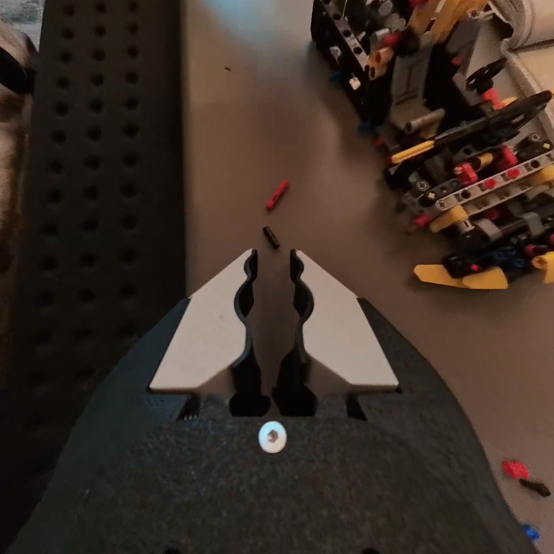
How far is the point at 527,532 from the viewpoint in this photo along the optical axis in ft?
0.414

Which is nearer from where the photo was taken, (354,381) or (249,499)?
(249,499)

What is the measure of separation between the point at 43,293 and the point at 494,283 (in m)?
0.264

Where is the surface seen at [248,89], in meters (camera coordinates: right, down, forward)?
(-0.023, -0.148, 0.184)

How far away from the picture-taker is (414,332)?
14.9 cm

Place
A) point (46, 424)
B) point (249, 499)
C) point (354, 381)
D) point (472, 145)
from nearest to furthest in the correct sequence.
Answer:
point (249, 499), point (354, 381), point (46, 424), point (472, 145)

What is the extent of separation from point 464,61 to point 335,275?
16.2cm

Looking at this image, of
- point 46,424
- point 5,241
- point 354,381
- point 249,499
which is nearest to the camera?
point 249,499

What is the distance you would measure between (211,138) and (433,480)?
0.693 ft

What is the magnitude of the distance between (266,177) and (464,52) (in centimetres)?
14.7

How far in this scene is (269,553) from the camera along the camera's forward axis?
0.036 meters

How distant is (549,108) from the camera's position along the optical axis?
171 millimetres

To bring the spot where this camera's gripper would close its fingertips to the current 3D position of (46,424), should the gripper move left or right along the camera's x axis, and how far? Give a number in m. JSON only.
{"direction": "left", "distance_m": 0.120}

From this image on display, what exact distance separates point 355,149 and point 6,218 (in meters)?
0.260

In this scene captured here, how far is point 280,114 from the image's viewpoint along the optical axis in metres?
0.180

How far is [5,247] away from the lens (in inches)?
6.61

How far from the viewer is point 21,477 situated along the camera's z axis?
0.117m

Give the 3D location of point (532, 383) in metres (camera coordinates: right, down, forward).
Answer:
(0.156, 0.065, 0.142)

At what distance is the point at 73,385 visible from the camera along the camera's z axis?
0.125 m

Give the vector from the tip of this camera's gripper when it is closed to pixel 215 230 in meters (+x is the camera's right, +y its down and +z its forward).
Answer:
(-0.043, -0.018, 0.011)

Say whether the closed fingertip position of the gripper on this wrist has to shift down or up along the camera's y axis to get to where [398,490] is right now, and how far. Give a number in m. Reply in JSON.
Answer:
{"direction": "down", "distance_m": 0.054}

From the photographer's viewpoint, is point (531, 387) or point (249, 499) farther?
point (531, 387)

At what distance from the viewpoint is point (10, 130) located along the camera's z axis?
18.2 centimetres

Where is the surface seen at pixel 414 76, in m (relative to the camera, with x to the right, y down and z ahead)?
(0.087, -0.128, 0.147)

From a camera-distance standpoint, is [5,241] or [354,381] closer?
[354,381]

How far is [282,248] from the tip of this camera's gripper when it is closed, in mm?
11

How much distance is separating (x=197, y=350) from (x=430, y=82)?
0.693 ft
